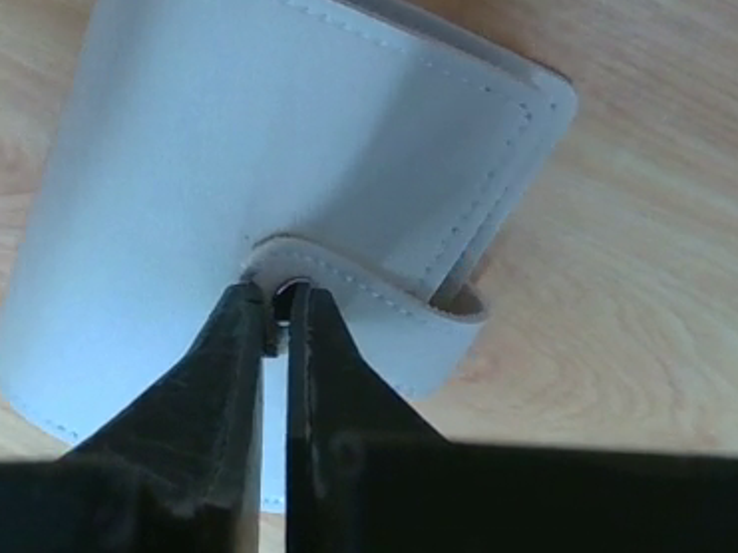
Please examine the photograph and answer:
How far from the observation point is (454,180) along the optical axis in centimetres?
13.8

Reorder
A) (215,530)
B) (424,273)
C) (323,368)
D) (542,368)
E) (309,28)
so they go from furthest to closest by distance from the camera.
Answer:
1. (542,368)
2. (424,273)
3. (309,28)
4. (323,368)
5. (215,530)

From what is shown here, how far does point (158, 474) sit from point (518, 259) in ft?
0.345

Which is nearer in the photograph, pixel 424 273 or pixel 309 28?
pixel 309 28

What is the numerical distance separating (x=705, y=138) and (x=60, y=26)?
0.113 metres

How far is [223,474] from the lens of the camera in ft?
0.236

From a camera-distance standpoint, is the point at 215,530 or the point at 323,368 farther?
the point at 323,368

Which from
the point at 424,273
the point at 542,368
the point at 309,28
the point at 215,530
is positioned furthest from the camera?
the point at 542,368

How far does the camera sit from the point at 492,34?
142 millimetres

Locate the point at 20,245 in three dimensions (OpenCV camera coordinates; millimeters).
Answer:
(-70, -6, 165)

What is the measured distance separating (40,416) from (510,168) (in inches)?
4.16

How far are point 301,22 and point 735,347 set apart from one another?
10.6cm

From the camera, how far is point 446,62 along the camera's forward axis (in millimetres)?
128

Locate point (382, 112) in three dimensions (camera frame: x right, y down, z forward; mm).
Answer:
(2, -25, 131)

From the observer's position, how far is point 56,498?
0.033 metres

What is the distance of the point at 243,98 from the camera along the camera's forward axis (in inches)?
5.16

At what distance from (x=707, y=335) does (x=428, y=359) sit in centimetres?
5.7

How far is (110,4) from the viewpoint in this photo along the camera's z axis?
0.438 ft

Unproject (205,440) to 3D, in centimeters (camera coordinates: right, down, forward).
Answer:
(-1.6, 1.5, 8.1)

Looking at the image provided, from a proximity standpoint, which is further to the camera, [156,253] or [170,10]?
[156,253]

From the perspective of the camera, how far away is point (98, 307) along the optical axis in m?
0.155

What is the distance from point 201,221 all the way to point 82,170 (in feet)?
0.079

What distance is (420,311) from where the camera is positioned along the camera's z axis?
14.8cm
